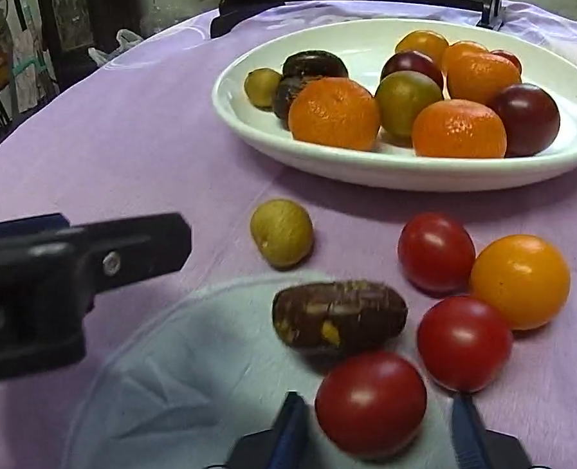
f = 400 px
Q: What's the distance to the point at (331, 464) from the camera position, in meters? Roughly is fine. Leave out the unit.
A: 0.11
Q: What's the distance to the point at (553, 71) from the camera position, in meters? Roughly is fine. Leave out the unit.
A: 0.23
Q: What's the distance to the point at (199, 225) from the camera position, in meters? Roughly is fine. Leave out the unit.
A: 0.20
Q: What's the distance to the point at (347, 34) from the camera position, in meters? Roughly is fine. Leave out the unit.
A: 0.32
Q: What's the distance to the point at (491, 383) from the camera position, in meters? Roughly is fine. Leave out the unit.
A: 0.11
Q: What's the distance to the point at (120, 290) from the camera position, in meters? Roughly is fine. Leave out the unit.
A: 0.18
